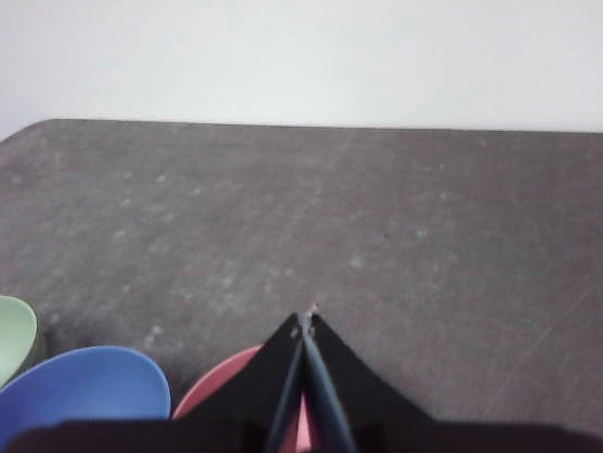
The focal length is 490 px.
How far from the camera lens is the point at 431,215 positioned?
594 millimetres

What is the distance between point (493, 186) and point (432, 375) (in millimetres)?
307

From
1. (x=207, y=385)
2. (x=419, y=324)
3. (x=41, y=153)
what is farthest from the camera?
(x=41, y=153)

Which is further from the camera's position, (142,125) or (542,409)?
(142,125)

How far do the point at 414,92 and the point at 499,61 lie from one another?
12.6 centimetres

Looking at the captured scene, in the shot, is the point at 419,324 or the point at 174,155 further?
the point at 174,155

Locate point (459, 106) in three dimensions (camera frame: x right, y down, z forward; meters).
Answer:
(0.241, -0.183, 0.748)

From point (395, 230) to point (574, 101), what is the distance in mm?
348

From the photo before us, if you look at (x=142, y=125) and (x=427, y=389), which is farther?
(x=142, y=125)

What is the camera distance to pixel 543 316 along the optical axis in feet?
1.463

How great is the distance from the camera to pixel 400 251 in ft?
1.788

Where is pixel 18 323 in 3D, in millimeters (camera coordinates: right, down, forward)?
(-258, 89, 449)

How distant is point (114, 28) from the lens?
0.846m

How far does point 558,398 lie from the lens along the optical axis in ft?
1.250

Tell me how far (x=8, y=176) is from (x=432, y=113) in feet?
2.299

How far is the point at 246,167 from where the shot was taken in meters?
0.747

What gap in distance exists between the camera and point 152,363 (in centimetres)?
36.4

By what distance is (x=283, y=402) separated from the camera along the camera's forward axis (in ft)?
0.293

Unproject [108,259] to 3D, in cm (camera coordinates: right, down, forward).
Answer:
(-23.5, 4.0, 59.9)

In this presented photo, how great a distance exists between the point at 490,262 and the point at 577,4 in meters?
0.372

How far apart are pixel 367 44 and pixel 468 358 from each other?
49.9 cm

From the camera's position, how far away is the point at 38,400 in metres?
0.374

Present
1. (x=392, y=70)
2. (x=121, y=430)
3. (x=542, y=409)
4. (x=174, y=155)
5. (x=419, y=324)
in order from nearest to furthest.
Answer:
(x=121, y=430) → (x=542, y=409) → (x=419, y=324) → (x=392, y=70) → (x=174, y=155)
